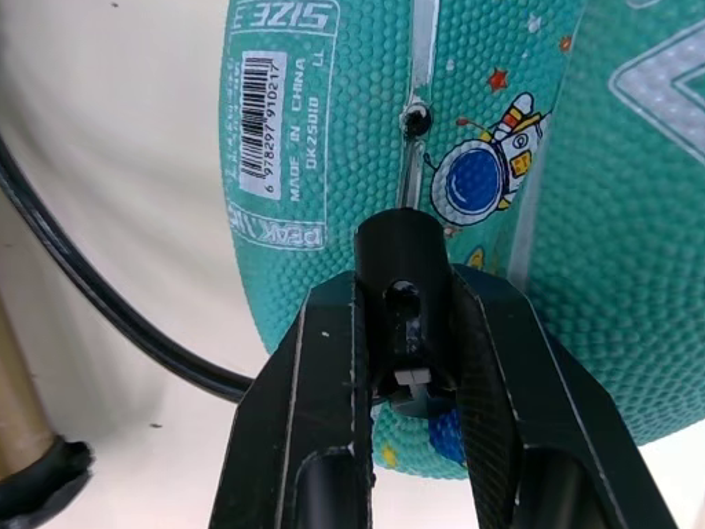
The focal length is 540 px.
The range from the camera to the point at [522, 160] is 0.113 meters.
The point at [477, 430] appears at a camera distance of 0.076 meters.
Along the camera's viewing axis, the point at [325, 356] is 0.072 meters out.
